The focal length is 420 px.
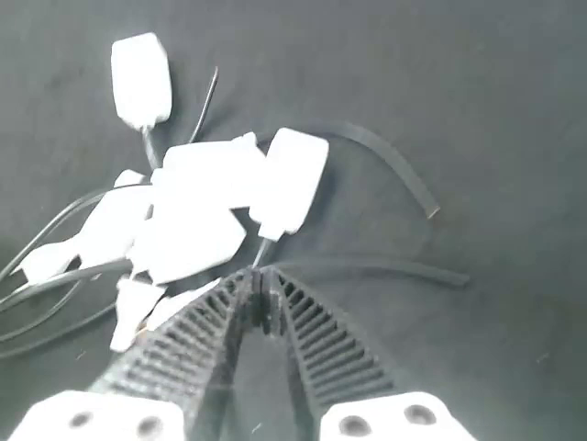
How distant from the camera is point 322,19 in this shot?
0.262 m

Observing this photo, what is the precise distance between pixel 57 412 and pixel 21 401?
20.9cm

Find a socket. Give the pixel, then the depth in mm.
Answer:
(293,179), 220 mm

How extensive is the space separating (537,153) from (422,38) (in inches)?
3.68

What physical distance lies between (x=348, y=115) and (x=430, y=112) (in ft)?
0.150

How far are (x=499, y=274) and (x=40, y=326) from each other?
0.255m

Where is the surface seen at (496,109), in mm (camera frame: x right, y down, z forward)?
(115, -58, 232)

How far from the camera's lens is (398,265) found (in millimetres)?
221

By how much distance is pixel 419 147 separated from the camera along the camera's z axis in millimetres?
233

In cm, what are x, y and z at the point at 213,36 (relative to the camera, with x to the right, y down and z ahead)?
(-4.9, -11.5, 27.1)

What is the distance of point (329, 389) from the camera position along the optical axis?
83mm

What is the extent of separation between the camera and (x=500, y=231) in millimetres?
217

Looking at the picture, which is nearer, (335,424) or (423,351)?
(335,424)

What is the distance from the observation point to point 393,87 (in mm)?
244

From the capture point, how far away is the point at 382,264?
0.730 feet

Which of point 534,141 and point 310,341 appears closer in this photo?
point 310,341

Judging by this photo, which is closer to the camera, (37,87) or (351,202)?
(351,202)

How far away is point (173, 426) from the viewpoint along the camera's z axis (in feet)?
0.236
